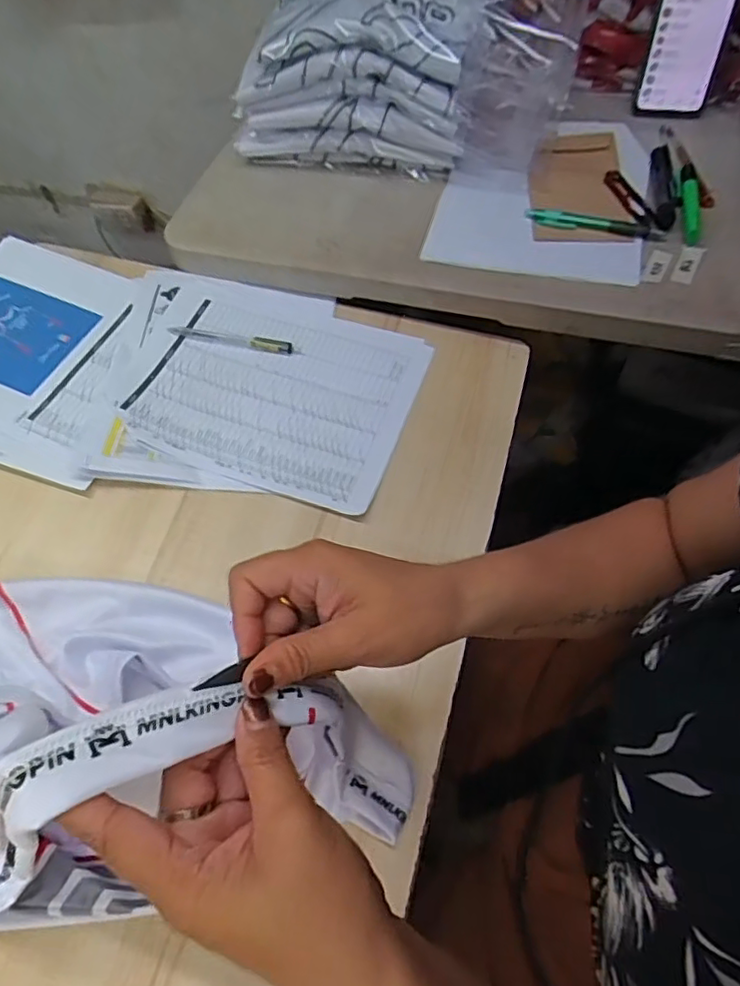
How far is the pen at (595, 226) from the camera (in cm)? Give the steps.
Edge pixels: (527, 217), (663, 232)
Physical size parallel to the image plane ≈ 14.3 cm
Apparent size = sqrt((663 - 527)^2 + (232 - 217)^2) = 137 px
Focal length ≈ 590 px
Distance from the camera = focal length * physical size / apparent size = 590 * 14.3 / 137 = 61.6 cm
